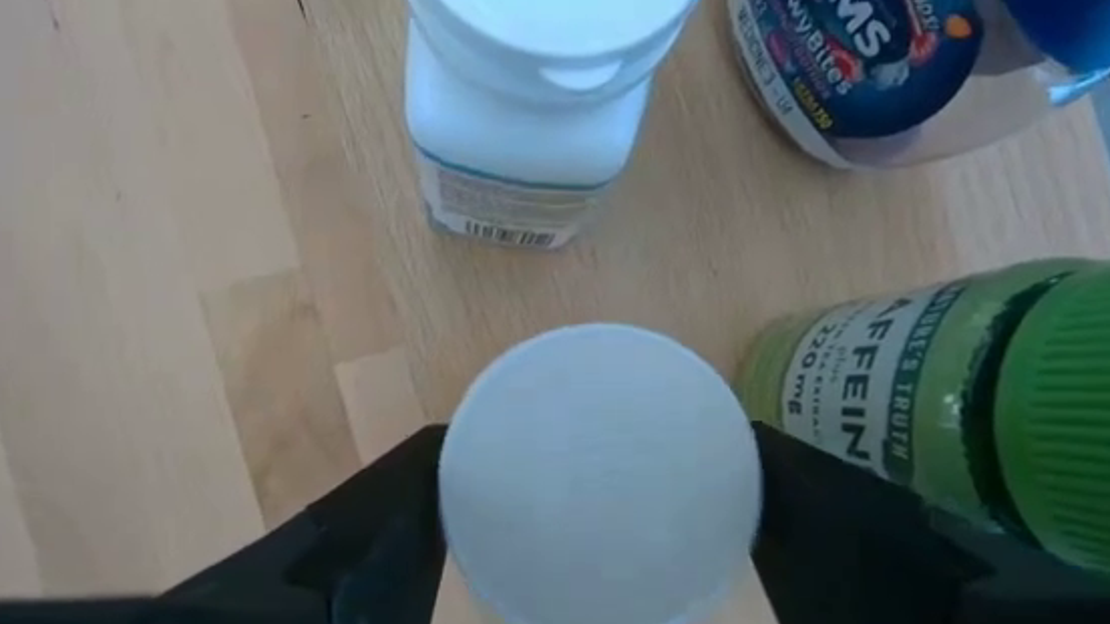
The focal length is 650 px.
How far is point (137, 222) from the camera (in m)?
0.261
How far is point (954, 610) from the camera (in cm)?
5.9
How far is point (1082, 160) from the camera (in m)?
0.174
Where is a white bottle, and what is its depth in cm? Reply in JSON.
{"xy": [537, 77], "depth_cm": 8.0}
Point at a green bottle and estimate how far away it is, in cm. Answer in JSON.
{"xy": [1020, 397], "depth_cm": 7.7}
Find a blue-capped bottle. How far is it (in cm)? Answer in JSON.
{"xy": [857, 45], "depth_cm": 12.6}
